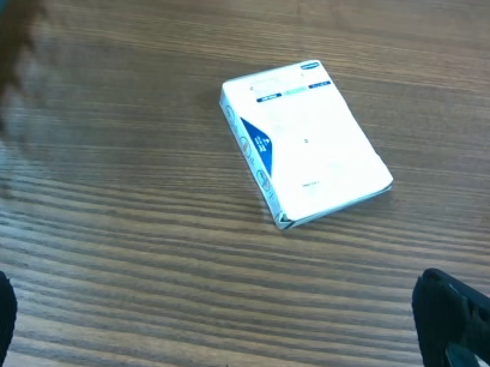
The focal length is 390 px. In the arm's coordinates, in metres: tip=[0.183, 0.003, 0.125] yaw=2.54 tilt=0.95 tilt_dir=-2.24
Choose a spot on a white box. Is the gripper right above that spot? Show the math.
White box: at (318, 167)
Spot straight below the gripper: (188, 332)
Error right in the image ~ 0.077 m
Error up in the image ~ 0.096 m
Image right, in the arm's axes = (cos(yaw), sin(yaw)) = (cos(2.54), sin(2.54)) = (-0.824, 0.566)
Image up, in the arm's axes = (-sin(yaw), cos(yaw)) = (-0.566, -0.824)
Move = error right * image right + error up * image up = 0.077 * (-0.824, 0.566) + 0.096 * (-0.566, -0.824) = (-0.118, -0.036) m
New position = tip + move = (0.183, 0.003) + (-0.118, -0.036) = (0.065, -0.033) m
Distance to move = sqrt((-0.118)**2 + (-0.036)**2) = 0.123 m
Lined up (within 0.02 m)? 0.123 >= 0.02, so no
